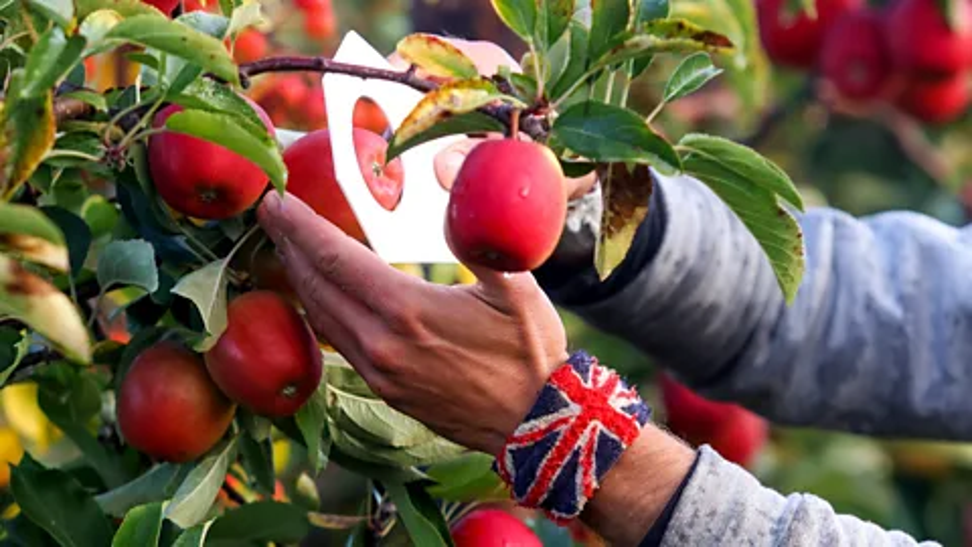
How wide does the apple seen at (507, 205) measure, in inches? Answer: Just about 2.5 in.
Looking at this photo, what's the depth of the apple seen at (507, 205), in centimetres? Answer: That's 117.5 cm.
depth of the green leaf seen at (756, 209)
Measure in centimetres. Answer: The camera is 131.1 cm from the green leaf seen at (756, 209).
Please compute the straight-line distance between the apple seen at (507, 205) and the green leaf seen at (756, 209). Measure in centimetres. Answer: Straight line: 19.2 cm.
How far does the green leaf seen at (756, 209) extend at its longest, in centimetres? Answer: I'd put the green leaf seen at (756, 209) at 9.5 cm.
